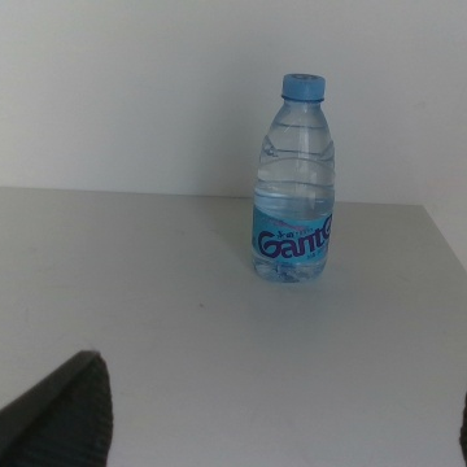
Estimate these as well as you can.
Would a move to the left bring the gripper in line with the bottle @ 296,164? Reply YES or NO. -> NO
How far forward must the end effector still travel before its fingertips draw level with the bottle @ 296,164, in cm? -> 35.9 centimetres
